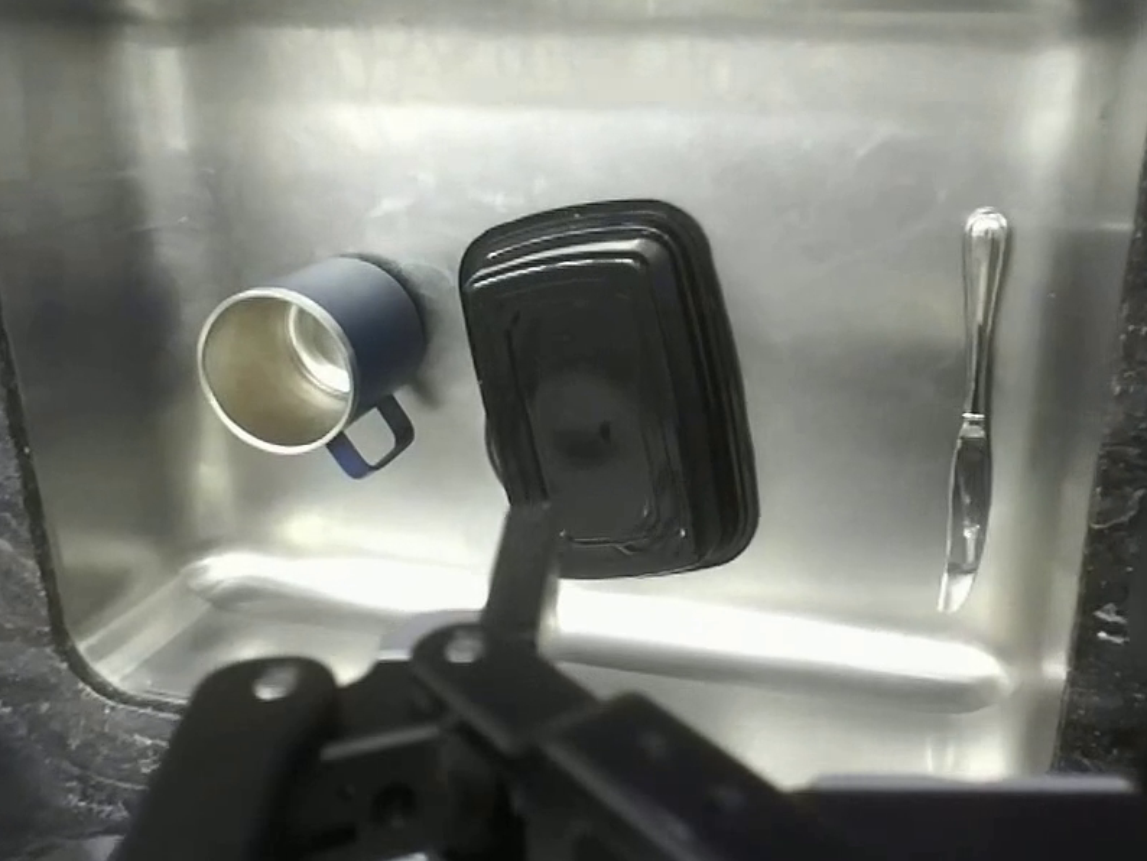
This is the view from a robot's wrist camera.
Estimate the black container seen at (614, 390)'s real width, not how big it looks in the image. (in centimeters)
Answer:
14.4 centimeters
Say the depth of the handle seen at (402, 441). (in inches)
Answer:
Roughly 24.5 inches.
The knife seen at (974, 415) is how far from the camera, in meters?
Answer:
Estimated at 0.576 meters.
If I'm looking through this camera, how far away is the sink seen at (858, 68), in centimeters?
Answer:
53.5 centimeters from the camera.
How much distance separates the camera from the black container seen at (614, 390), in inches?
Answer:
The depth is 22.8 inches.
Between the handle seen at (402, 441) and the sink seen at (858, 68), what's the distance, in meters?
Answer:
About 0.327 meters apart.
